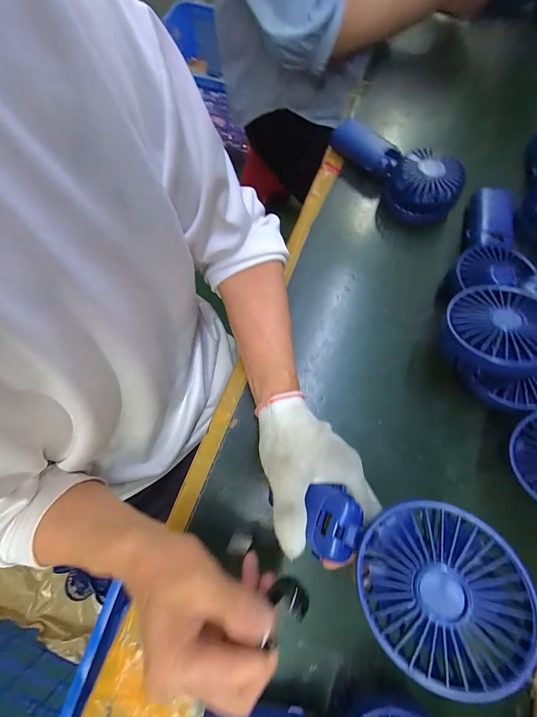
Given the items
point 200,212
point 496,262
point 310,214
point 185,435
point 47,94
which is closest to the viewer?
point 47,94

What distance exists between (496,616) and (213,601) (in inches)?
6.41

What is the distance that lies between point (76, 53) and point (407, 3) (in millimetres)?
615

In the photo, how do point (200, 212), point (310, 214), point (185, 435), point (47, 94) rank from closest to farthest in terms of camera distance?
point (47, 94)
point (200, 212)
point (310, 214)
point (185, 435)

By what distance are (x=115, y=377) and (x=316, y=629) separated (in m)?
0.288

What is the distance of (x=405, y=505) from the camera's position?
18.0 centimetres

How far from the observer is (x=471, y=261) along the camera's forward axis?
0.312 m

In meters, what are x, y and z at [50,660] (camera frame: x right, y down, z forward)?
(-0.552, 0.763, 0.737)

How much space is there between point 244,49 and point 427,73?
12.48 inches

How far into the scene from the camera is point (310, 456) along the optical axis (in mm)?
225

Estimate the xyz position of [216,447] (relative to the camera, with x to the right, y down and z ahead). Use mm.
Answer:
(-54, 94, 306)

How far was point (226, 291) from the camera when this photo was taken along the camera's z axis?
30.1 cm

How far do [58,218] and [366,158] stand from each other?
1.258 ft

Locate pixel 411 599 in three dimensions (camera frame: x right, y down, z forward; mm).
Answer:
(79, 134, 162)

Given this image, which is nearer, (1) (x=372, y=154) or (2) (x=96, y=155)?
(2) (x=96, y=155)

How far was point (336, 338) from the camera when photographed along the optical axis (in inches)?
13.29

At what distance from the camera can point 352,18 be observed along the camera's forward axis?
1.611 feet

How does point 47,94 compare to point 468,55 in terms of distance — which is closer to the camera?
point 47,94

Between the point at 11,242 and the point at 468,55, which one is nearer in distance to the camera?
the point at 11,242

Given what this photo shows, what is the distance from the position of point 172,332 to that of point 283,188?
70.3 centimetres

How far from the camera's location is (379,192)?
15.54 inches

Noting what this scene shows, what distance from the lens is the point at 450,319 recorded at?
0.262m

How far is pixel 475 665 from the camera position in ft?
0.485
